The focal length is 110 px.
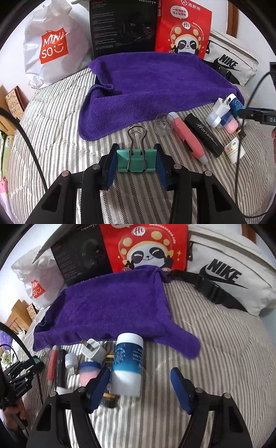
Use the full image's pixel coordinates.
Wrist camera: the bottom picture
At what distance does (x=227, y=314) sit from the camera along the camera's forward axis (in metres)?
0.173

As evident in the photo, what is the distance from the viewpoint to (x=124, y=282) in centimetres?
26.0

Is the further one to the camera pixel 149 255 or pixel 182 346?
pixel 149 255

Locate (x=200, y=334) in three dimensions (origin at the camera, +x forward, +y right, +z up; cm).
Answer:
(15.6, 10.1, 1.1)

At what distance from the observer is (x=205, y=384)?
0.375ft

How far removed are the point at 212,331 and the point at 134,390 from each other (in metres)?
0.160

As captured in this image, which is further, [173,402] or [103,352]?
[103,352]

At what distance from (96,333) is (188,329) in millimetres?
149

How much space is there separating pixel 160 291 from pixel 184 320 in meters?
0.070

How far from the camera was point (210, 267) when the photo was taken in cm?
18.0

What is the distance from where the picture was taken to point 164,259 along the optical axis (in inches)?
8.99

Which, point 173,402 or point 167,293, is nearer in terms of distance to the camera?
point 173,402

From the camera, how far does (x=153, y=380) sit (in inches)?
5.10

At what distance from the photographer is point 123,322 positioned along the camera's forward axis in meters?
0.140

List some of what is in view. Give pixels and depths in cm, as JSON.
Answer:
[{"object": "small pink jar", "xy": [90, 374], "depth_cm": 12.6}, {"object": "white charger plug", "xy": [94, 352], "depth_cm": 13.3}, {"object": "blue-and-white bottle", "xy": [128, 367], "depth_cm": 11.0}]

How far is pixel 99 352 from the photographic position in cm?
13.8

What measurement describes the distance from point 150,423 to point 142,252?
362 mm

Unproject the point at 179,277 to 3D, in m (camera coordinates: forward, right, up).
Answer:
(0.246, 0.111, 0.180)
